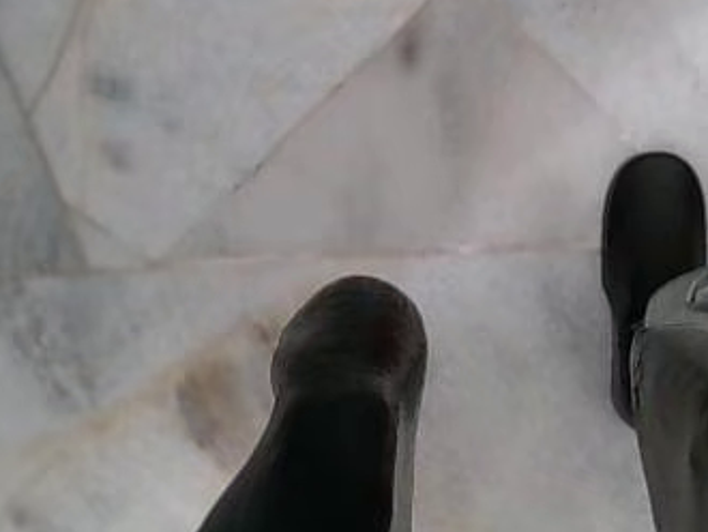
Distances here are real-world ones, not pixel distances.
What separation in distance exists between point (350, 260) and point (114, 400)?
214mm

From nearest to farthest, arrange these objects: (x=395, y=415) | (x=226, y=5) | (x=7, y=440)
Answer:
(x=395, y=415) → (x=226, y=5) → (x=7, y=440)

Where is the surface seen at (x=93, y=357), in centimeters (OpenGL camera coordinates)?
(-19.3, -6.9, -68.5)

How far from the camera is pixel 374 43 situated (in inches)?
24.12

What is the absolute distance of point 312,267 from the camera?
63.8cm

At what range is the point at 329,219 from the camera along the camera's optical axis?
632 mm

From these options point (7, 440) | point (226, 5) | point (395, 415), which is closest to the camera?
point (395, 415)

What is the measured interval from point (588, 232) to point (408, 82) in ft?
0.533

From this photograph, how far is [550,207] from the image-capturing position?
597mm

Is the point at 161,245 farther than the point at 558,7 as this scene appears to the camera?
Yes

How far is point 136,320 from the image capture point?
67.4 cm

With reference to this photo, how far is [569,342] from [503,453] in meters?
0.095

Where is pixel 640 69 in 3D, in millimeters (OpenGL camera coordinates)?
(193, 133, -575)

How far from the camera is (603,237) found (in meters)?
0.584

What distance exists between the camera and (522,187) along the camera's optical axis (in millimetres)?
599

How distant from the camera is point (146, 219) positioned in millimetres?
663

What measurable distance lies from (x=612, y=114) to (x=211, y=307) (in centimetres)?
31.9

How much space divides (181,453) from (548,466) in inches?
10.88

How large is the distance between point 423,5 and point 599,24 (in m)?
0.120

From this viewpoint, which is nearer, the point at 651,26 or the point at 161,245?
the point at 651,26

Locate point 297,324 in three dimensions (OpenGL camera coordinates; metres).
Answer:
(-0.006, -0.006, -0.095)

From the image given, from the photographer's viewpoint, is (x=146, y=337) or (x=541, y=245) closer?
(x=541, y=245)

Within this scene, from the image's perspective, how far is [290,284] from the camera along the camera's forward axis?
2.109 feet
